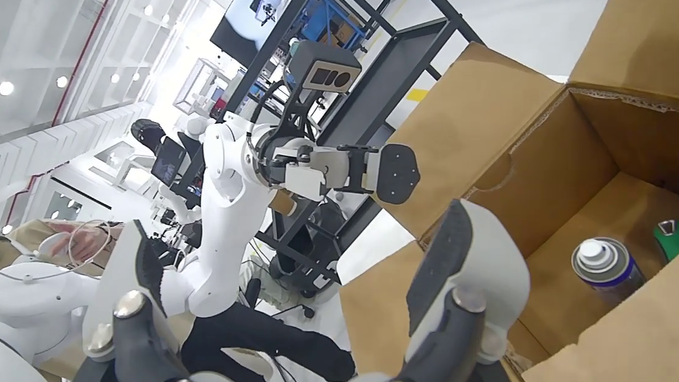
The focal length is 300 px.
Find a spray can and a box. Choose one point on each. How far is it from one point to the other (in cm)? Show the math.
Spray can: pixel (603, 262), depth ≈ 23.8 cm
Box: pixel (606, 154), depth ≈ 33.1 cm
Difference in the image plane ≈ 14.7 cm
Depth difference = 33.1 - 23.8 = 9.3 cm
Total distance = √(difference in the image plane² + depth difference²) = √(14.7² + 9.3²) = 17.4 cm
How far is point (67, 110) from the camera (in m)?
4.25
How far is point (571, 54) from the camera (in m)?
1.21
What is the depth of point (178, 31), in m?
4.74
